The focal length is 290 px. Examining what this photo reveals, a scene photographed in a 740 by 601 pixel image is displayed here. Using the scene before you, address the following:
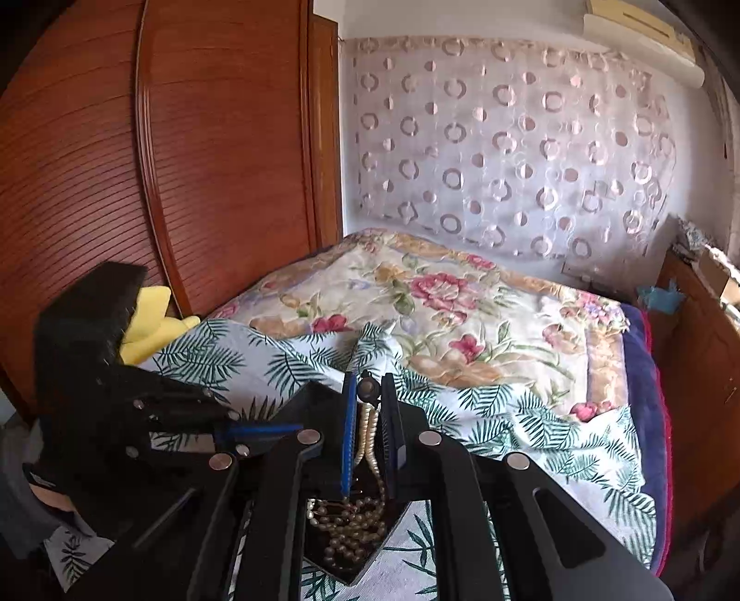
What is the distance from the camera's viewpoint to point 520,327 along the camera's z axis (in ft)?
2.735

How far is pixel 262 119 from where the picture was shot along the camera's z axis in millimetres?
830

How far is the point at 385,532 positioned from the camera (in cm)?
15.9

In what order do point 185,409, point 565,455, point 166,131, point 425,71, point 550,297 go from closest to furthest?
point 185,409, point 565,455, point 166,131, point 550,297, point 425,71

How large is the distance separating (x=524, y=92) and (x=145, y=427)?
2.008 meters

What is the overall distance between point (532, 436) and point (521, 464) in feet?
1.706

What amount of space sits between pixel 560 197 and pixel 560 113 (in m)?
0.544

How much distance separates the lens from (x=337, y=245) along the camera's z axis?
4.307 feet

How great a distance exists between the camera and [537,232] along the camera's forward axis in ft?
5.119

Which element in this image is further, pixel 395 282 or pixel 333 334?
pixel 395 282

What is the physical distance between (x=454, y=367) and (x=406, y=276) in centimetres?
49.8

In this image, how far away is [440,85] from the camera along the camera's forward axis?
136.4 centimetres

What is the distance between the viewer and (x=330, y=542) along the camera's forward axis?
0.154 meters

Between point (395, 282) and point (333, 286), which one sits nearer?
point (333, 286)

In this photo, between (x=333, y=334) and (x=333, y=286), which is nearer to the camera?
(x=333, y=334)

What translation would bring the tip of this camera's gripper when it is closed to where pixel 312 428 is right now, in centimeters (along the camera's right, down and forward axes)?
(-1.9, 0.2, -4.3)

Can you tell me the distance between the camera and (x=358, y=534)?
0.158 metres

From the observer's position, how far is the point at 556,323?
83.7 cm

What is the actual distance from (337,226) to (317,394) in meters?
2.166

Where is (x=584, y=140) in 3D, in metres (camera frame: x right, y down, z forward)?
(1.264, -1.009, 1.076)

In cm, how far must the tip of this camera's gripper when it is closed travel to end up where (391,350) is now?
54.4

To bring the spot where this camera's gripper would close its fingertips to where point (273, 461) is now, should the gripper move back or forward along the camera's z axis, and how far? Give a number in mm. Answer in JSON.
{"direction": "back", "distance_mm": 62}

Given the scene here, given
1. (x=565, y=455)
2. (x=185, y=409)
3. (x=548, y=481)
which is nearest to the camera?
(x=548, y=481)

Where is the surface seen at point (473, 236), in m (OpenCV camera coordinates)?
(0.720, -0.517, 1.825)

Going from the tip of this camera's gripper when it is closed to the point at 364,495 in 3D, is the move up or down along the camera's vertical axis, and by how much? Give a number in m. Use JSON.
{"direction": "down", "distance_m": 0.100}

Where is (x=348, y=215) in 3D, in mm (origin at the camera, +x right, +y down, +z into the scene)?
(-176, -798, 2268)

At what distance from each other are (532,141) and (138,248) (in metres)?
1.987
